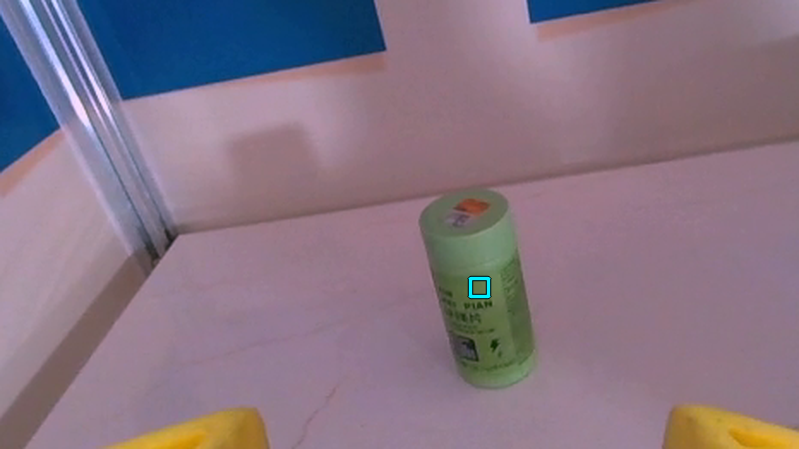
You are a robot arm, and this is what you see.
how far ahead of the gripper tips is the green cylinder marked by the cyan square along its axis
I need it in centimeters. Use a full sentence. Depth-wise, along the approach, the green cylinder marked by the cyan square lies in front of the fingers by 22.7 cm.
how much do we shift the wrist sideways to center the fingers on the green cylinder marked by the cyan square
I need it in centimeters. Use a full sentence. The left/right gap between the gripper fingers and the green cylinder marked by the cyan square measures 1.0 cm to the right.
